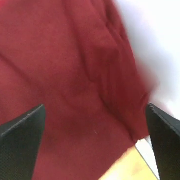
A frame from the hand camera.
With a tolerance of 4.1 cm, is the gripper pointed at the maroon cloth at (41,77)? Yes or no?
Answer: no
Does the TCP fall short of the maroon cloth at (41,77) after 11 cm along its heading? Yes or no?
Answer: no
